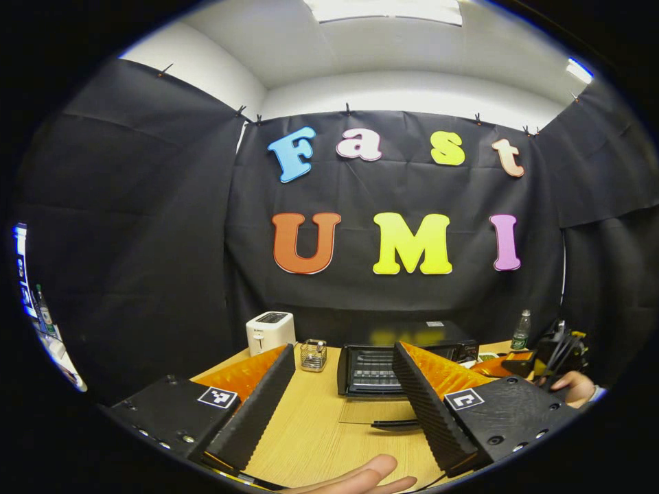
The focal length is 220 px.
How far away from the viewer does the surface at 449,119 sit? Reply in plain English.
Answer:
The camera is 89 centimetres from the surface at 449,119.
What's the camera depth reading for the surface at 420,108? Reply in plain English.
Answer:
About 97 centimetres.
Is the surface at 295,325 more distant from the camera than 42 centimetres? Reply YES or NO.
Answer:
YES.
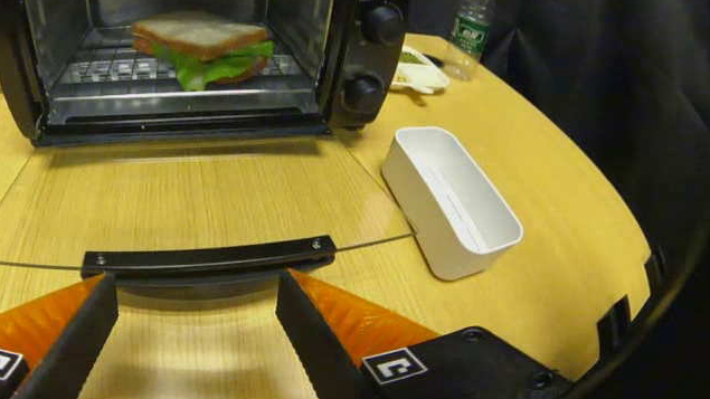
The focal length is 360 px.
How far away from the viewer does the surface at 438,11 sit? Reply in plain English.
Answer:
The camera is 75 centimetres from the surface at 438,11.
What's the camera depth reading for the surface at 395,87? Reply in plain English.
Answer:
About 45 centimetres.
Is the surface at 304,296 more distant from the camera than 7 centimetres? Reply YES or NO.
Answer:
YES.
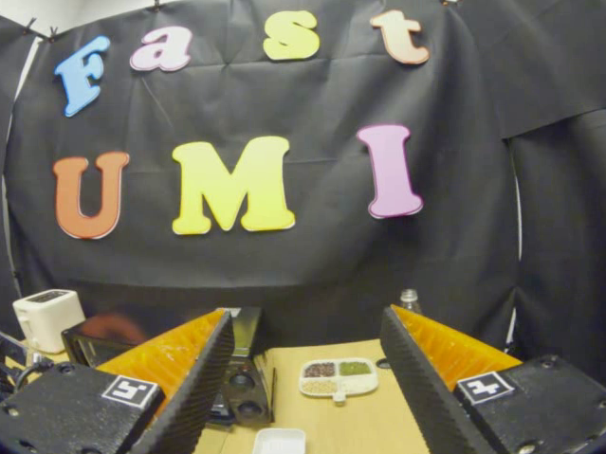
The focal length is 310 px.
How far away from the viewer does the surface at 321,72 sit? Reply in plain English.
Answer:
The camera is 83 centimetres from the surface at 321,72.
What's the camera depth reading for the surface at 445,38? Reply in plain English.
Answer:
About 81 centimetres.
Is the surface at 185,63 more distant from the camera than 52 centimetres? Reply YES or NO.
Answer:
YES.
